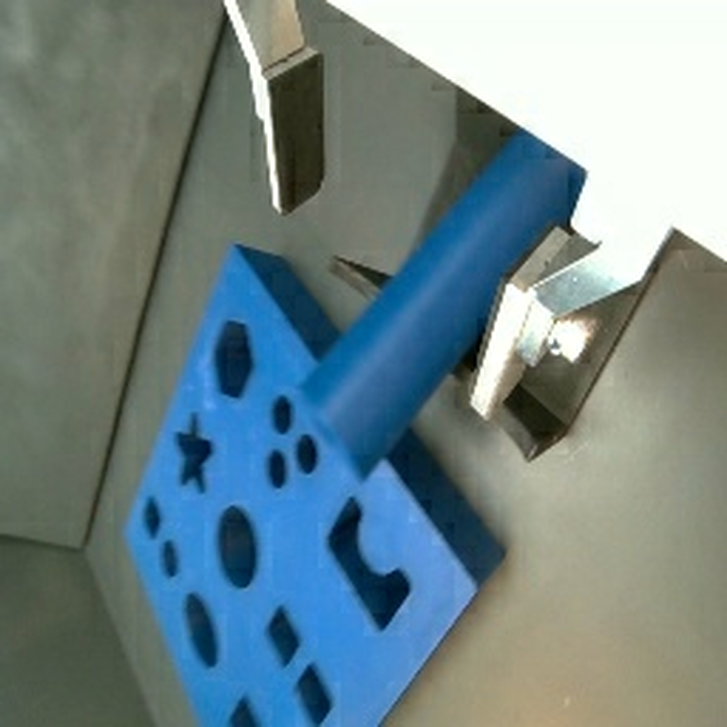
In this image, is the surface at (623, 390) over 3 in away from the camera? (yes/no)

Yes

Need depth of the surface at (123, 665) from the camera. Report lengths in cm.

46.9 cm

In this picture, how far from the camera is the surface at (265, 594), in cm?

28.9 cm

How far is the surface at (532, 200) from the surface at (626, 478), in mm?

114 mm

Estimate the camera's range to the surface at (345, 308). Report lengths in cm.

31.4 cm

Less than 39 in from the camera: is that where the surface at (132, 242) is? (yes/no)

Yes

